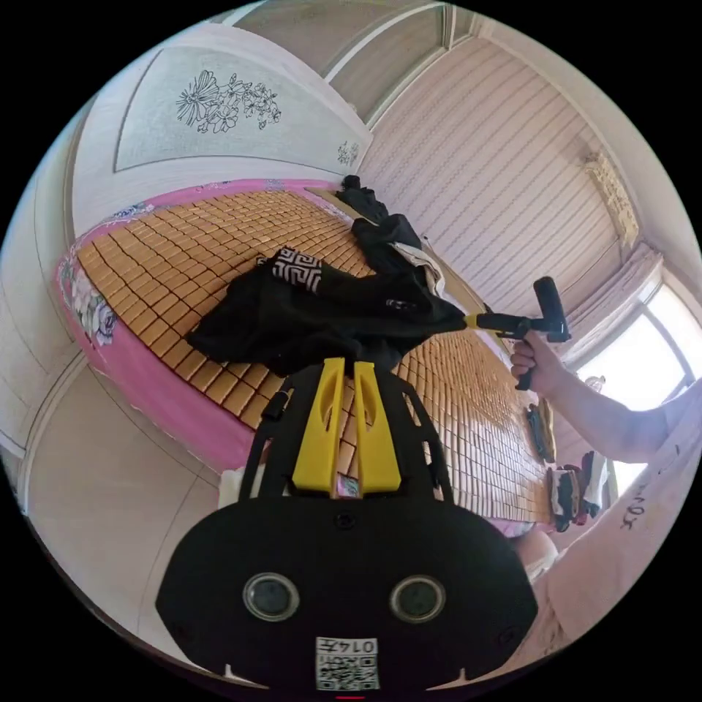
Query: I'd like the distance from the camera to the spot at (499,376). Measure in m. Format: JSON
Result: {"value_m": 0.867}
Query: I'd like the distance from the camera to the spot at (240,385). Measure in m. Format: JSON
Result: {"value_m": 0.232}
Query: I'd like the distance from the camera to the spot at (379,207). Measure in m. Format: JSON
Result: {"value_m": 1.304}
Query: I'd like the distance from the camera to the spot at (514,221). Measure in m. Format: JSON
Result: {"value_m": 1.279}
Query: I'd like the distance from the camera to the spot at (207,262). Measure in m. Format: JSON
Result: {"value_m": 0.289}
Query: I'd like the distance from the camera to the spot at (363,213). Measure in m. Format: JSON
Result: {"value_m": 1.112}
